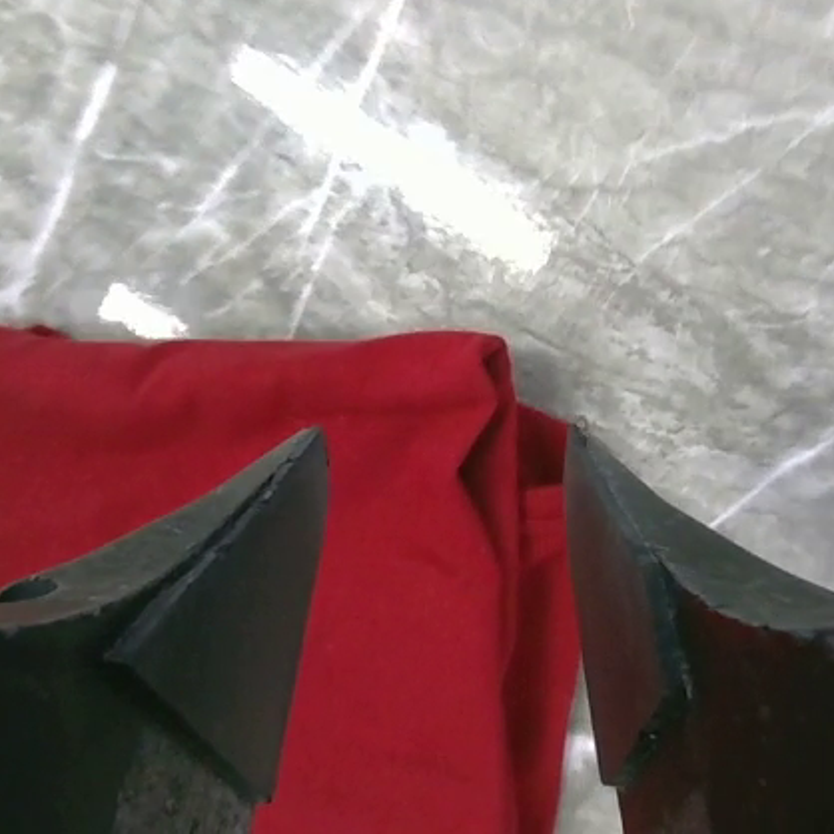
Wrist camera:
Prompt: What distance is the red cloth seen at (26, 445) from the robot's fingertips? Give it in cm.
Response: 19.5 cm

